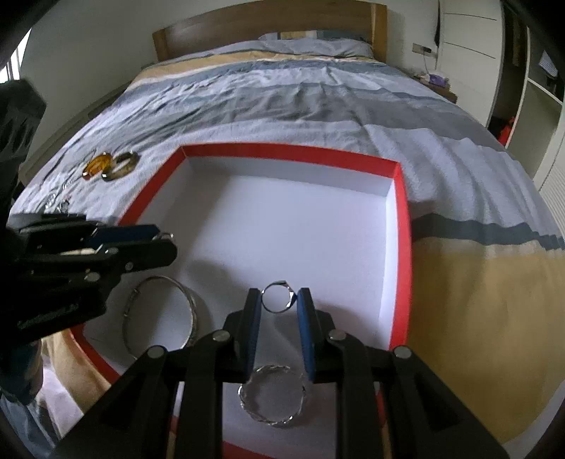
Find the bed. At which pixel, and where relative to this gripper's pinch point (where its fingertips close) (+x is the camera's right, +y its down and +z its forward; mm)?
(318, 106), offset (63, -254, 179)

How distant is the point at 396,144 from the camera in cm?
22.3

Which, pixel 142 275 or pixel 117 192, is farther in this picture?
pixel 117 192

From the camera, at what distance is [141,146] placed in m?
0.31

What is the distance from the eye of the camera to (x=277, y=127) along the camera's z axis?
26.2 centimetres

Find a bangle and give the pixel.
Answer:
[161,314]

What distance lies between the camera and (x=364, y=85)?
421 millimetres

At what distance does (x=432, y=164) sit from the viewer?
192mm

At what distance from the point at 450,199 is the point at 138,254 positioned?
0.834 ft

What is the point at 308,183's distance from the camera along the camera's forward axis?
188mm

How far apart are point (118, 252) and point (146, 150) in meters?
0.29

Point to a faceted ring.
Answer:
[278, 297]

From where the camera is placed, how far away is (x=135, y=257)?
0.10m

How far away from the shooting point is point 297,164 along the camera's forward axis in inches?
6.98

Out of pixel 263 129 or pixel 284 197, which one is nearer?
pixel 284 197

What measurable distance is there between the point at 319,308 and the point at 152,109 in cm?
67.7

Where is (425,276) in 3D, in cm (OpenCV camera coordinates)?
(9.9, 2.6, 12.2)

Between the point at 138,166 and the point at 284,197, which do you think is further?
the point at 138,166

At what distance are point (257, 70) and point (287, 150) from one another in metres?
0.75

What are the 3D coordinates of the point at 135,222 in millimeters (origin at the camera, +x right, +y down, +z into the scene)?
(-126, -14, 159)

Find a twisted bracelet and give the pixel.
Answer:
(272, 395)

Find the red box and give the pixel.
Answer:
[401, 247]
